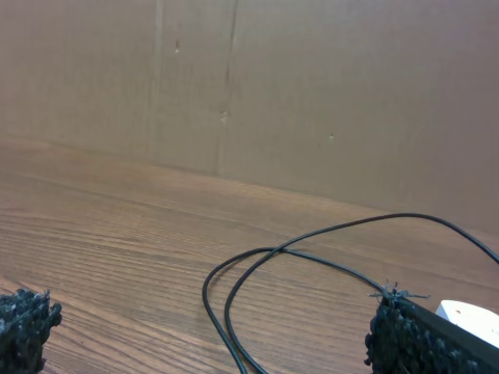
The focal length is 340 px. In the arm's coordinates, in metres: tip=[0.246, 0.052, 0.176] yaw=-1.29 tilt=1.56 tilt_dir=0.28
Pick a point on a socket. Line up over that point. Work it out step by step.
Socket: at (481, 318)
Where the gripper would land: below the picture
Offset right in the picture ≈ 0.286 m
Offset up in the picture ≈ 0.178 m
Picture right, in the arm's axes = (cos(yaw), sin(yaw)) = (cos(-1.29), sin(-1.29)) = (0.277, -0.961)
Picture up, in the arm's axes = (-sin(yaw), cos(yaw)) = (0.961, 0.277)
Move = offset right × picture right + offset up × picture up = 0.286 × (0.277, -0.961) + 0.178 × (0.961, 0.277) = (0.250, -0.226) m
Goal = tip + move = (0.246, 0.052) + (0.250, -0.226) = (0.496, -0.174) m
Length of the move = √(0.250² + (-0.226)²) = 0.337 m
Lined up to begin with (within 0.02 m)? 0.337 ≥ 0.02, so no
